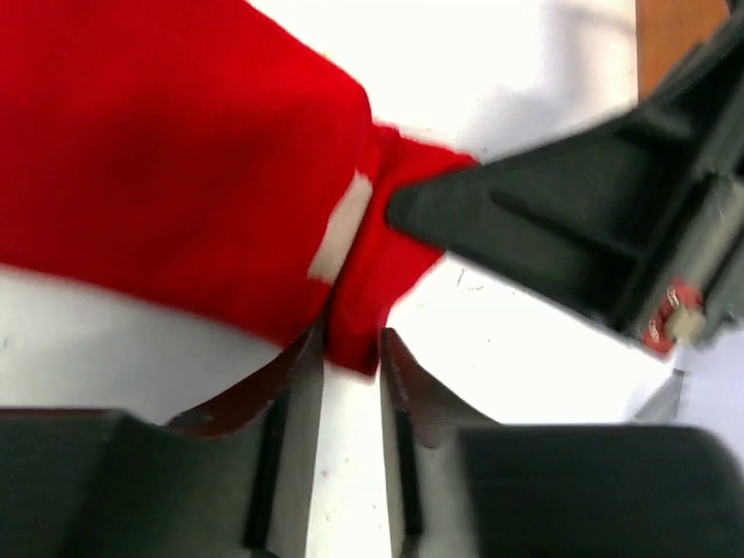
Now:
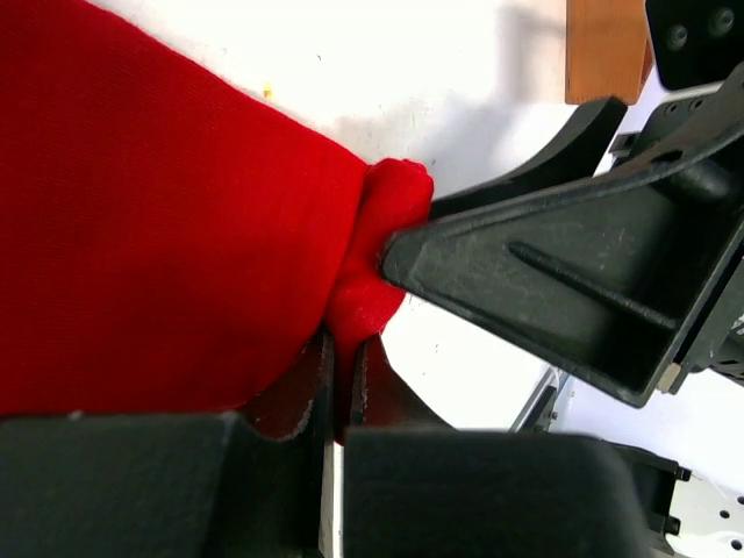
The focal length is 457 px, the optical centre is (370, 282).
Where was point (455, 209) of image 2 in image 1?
moved
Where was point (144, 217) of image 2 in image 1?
[216, 126]
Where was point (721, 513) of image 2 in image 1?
out of view
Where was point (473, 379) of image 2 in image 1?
[533, 395]
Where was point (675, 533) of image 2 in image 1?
out of view
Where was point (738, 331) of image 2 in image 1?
out of view
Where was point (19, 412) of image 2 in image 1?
on the gripper
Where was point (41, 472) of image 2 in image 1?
on the gripper
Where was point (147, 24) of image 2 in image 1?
out of view
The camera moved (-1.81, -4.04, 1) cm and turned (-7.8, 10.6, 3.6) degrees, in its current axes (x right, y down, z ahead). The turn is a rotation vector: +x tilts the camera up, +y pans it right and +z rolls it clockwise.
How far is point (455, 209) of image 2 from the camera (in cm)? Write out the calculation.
Same point in image 1: it moved, so can't triangulate
Depth ≈ 16.2 cm
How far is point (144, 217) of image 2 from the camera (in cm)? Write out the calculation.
Same point in image 1: (216, 126)
Lens distortion: small
Corrected for the turn = (216, 126) rotated by (7.8, -10.6, -3.6) degrees = (87, 49)
Disparity in y = 49 − 217 = -168 px
Pixels from centre = 49 − 282 = -233 px
Depth = (focal length × move down − pixels from centre × move ahead) ÷ disparity = (457 × (-4.04) − (-233) × 1) ÷ (-168) = (-1846.28 − (-233)) ÷ (-168) = -1613.28 ÷ (-168) = 9.6 cm
